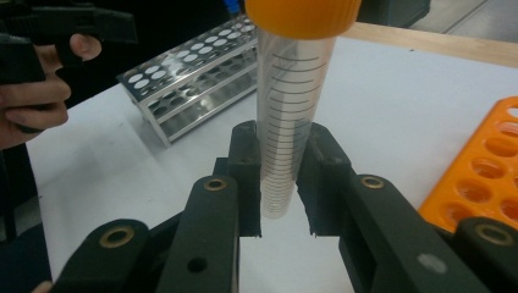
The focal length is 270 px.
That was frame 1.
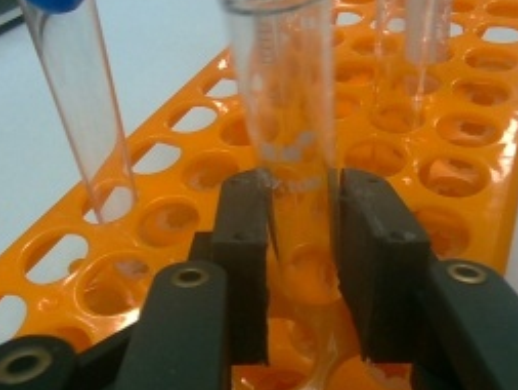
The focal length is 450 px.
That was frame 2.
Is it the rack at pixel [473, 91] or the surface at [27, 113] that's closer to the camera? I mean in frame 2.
the rack at pixel [473, 91]

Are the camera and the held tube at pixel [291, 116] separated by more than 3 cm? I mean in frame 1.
yes

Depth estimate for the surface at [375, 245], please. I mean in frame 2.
7.4 cm

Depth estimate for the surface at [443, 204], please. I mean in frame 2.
11.6 cm

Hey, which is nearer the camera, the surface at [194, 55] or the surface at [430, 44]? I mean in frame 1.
the surface at [194, 55]

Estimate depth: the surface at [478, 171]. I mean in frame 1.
17.5 cm

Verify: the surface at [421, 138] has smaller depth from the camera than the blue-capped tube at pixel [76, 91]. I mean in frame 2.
no

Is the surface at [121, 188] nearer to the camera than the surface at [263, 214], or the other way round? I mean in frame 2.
the surface at [263, 214]

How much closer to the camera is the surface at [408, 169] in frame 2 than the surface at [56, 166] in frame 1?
23.6 cm

